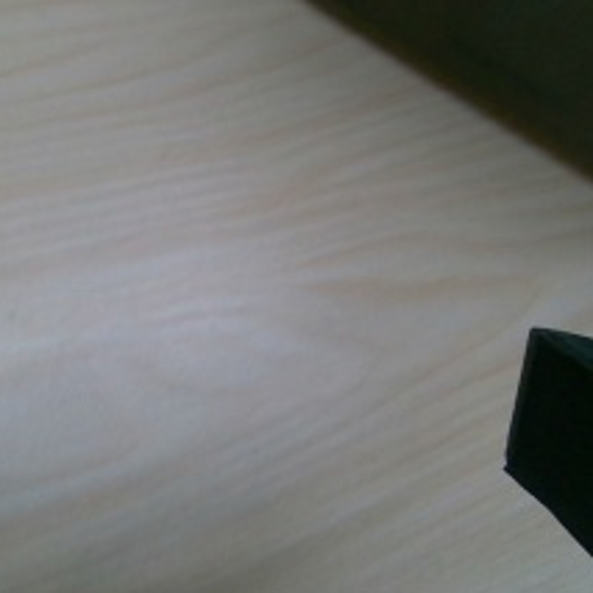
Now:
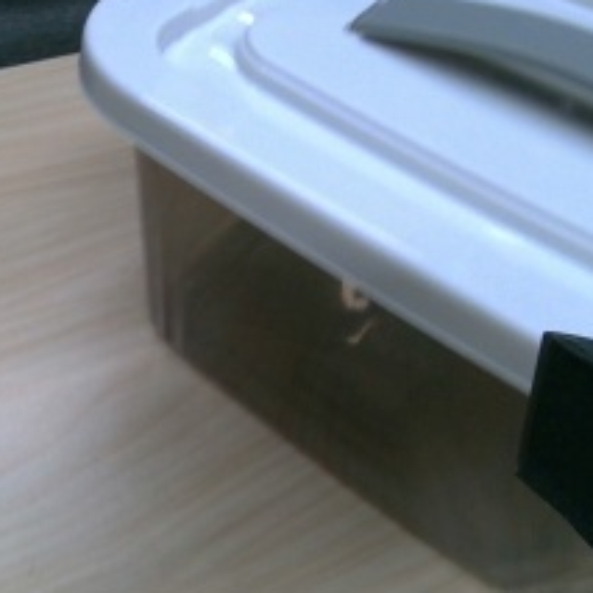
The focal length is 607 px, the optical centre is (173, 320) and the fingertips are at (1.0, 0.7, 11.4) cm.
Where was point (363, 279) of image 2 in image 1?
out of view
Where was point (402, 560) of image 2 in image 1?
[569, 198]
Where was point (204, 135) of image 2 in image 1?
out of view
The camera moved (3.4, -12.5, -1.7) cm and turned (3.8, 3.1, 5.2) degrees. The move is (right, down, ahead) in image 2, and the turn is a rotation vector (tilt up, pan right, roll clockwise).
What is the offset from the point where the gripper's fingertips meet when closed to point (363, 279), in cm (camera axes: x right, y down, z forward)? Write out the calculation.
Match in image 1: out of view, so can't triangulate
Depth ≈ 14.4 cm
Right of the camera = (x − centre x) × depth / focal length = (363 − 173) × 14.4 / 607 = 4.5 cm
Down from the camera = (y − centre y) × depth / focal length = (279 − 320) × 14.4 / 607 = -1.0 cm
Offset = (right, down, depth) − fingertips = (4.5, -1.0, 14.4) − (1.0, 0.7, 11.4) = (3.5, -1.7, 3.0) cm
If I closed now, would that point be between the fingertips? no
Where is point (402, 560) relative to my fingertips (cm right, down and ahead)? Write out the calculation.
Match in image 1: (569, 198)
Lens distortion: small
Corrected for the turn = (569, 198) rotated by (-3.8, -3.1, -5.2) degrees = (509, 210)
Disparity in y = 210 − 560 = -350 px
Pixels from centre = 210 − 320 = -110 px
Depth = (focal length × move down − pixels from centre × move ahead) / disparity = (607 × (-12.5) − (-110) × (-1.7)) / (-350) = (-7587.5 − 187) / (-350) = -7774.5 / (-350) = 22.2 cm
Right of the camera ≈ 8.5 cm
Down from the camera ≈ 8.9 cm
Offset = (right, down, depth) − fingertips = (8.5, 8.9, 22.2) − (1.0, 0.7, 11.4) = (7.5, 8.2, 10.8) cm
If I closed now, would that point be between the fingertips? no
